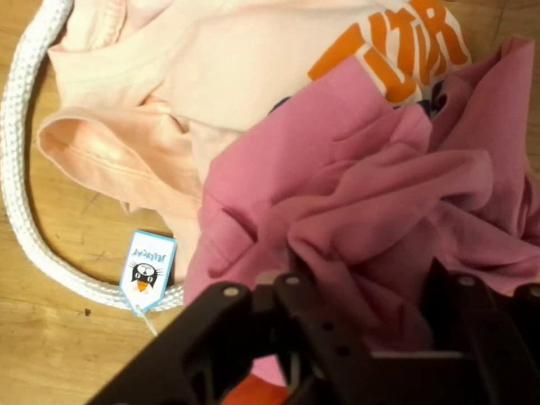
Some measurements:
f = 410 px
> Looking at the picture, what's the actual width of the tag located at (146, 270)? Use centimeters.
around 3.3 cm
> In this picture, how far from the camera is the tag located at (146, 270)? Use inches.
around 10.8 in
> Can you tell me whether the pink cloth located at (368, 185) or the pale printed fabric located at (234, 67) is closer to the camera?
the pink cloth
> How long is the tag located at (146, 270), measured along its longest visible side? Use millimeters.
around 55 mm
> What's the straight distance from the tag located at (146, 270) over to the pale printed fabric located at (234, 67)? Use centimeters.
around 15.1 cm
